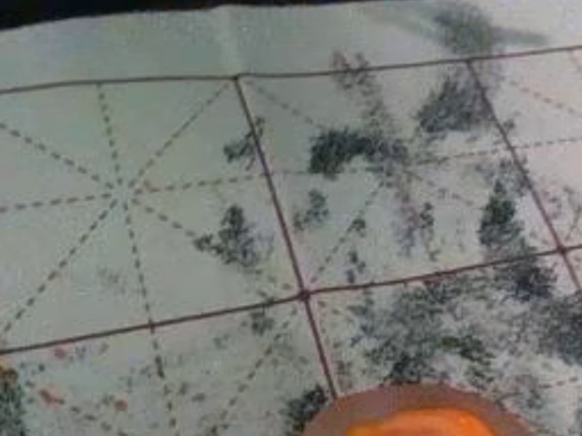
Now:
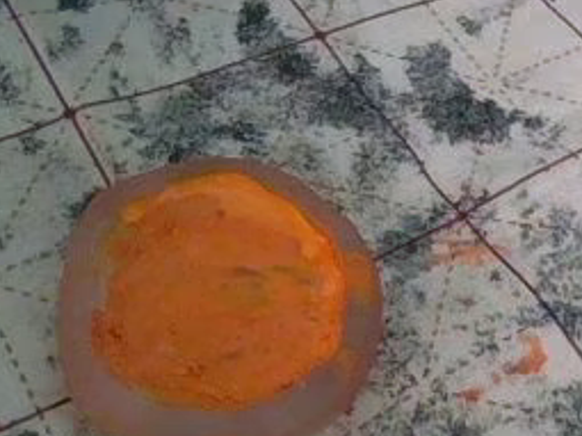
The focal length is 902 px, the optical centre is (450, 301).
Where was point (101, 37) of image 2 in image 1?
[345, 211]
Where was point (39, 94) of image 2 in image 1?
[277, 267]
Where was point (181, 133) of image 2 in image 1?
[409, 339]
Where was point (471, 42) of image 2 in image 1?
out of view
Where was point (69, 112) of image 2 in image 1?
[304, 294]
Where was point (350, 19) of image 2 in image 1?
out of view
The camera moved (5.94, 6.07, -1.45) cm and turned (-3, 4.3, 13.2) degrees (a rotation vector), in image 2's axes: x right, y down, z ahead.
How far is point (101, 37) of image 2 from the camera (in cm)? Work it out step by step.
Same point in image 1: (345, 211)
Lens distortion: small
Without the rotation = (345, 211) rotated by (3, -4.3, -13.2) degrees = (252, 197)
Parallax in y = 197 - 37 = 160 px
Pixels from centre = 197 - 301 = -104 px
Depth = (focal length * move down - pixels from centre * move ahead) / parallax = (902 * 6.07 - (-104) * (-1.45)) / 160 = (5475.14 - 150.8) / 160 = 5324.34 / 160 = 33.3 cm
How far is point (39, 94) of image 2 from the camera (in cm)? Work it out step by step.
Same point in image 1: (277, 267)
Lens distortion: small
Without the rotation = (277, 267) rotated by (3, -4.3, -13.2) degrees = (197, 268)
Parallax in y = 268 - 94 = 174 px
Pixels from centre = 268 - 301 = -33 px
Depth = (focal length * move down - pixels from centre * move ahead) / parallax = (902 * 6.07 - (-33) * (-1.45)) / 174 = (5475.14 - 47.85) / 174 = 5427.29 / 174 = 31.2 cm
